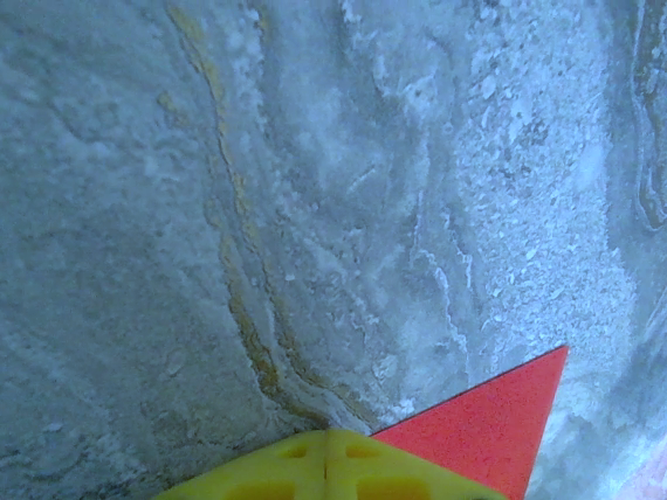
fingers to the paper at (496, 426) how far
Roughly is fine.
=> 67 millimetres.
